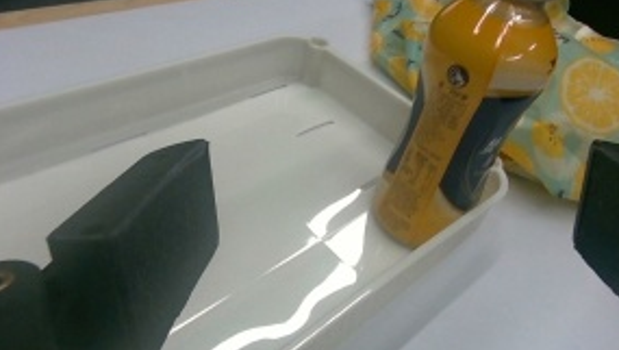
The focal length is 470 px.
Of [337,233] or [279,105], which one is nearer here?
[337,233]

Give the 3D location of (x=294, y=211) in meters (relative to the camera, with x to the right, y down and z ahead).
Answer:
(-0.008, 0.022, 0.286)

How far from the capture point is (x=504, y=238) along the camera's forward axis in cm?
29.1

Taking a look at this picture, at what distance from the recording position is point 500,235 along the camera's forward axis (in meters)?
0.291

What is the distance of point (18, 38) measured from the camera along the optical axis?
38.4 centimetres

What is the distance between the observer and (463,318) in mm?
243

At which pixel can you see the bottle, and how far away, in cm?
(461, 105), 20.7 cm

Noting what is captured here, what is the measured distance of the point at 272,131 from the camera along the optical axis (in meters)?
0.337

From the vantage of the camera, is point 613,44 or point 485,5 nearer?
point 485,5

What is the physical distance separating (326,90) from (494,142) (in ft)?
0.599

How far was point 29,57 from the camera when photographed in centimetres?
36.6

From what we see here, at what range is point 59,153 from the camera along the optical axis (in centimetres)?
29.3

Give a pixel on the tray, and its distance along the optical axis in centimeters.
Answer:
(124,105), 30.8 centimeters

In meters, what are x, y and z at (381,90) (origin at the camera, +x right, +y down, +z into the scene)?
(0.052, -0.061, 0.336)

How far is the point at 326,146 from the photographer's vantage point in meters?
0.333

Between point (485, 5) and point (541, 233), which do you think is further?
point (541, 233)

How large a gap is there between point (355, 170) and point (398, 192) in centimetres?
6.3

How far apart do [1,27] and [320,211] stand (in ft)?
0.997

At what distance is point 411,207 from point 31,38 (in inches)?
12.64
